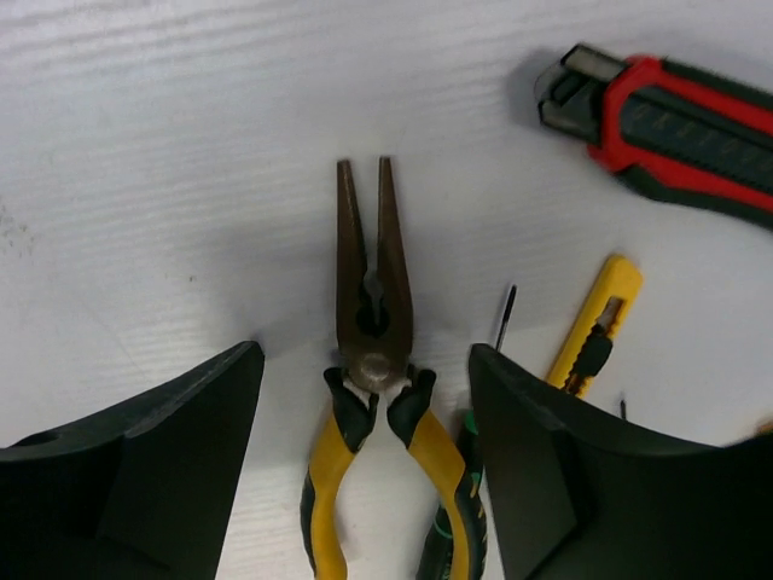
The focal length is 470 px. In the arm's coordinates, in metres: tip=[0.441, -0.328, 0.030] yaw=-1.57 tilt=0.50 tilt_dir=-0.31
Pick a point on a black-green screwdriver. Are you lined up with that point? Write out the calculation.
Black-green screwdriver: pixel (437, 554)
Where the gripper would land: (364, 351)
Gap right in the picture ≈ 0.026 m
Gap up in the picture ≈ -0.085 m
Picture right, in the arm's axes = (cos(yaw), sin(yaw)) = (cos(-1.57), sin(-1.57)) = (0.001, -1.000)
Picture up, in the arm's axes = (-sin(yaw), cos(yaw)) = (1.000, 0.001)
Move = gap right · picture right + gap up · picture up = 0.026 · (0.001, -1.000) + (-0.085) · (1.000, 0.001) = (-0.085, -0.026) m
Goal = tip + move = (0.441, -0.328) + (-0.085, -0.026) = (0.356, -0.354) m
Length of the move = √((-0.085)² + (-0.026)²) = 0.089 m
Lined up (within 0.02 m)? 0.089 ≥ 0.02, so no
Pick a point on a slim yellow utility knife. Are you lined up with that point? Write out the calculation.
Slim yellow utility knife: pixel (598, 328)
Where the gripper would land: (364, 351)
Gap right in the picture ≈ 0.075 m
Gap up in the picture ≈ 0.006 m
Picture right, in the arm's axes = (cos(yaw), sin(yaw)) = (cos(-1.57), sin(-1.57)) = (0.001, -1.000)
Picture up, in the arm's axes = (-sin(yaw), cos(yaw)) = (1.000, 0.001)
Move = gap right · picture right + gap up · picture up = 0.075 · (0.001, -1.000) + 0.006 · (1.000, 0.001) = (0.006, -0.075) m
Goal = tip + move = (0.441, -0.328) + (0.006, -0.075) = (0.447, -0.403) m
Length of the move = √(0.006² + (-0.075)²) = 0.075 m
Lined up (within 0.02 m)? 0.075 ≥ 0.02, so no
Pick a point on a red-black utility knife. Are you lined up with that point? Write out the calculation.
Red-black utility knife: pixel (676, 121)
Where the gripper would land: (364, 351)
Gap right in the picture ≈ 0.075 m
Gap up in the picture ≈ 0.069 m
Picture right, in the arm's axes = (cos(yaw), sin(yaw)) = (cos(-1.57), sin(-1.57)) = (0.001, -1.000)
Picture up, in the arm's axes = (-sin(yaw), cos(yaw)) = (1.000, 0.001)
Move = gap right · picture right + gap up · picture up = 0.075 · (0.001, -1.000) + 0.069 · (1.000, 0.001) = (0.069, -0.075) m
Goal = tip + move = (0.441, -0.328) + (0.069, -0.075) = (0.510, -0.403) m
Length of the move = √(0.069² + (-0.075)²) = 0.102 m
Lined up (within 0.02 m)? 0.102 ≥ 0.02, so no
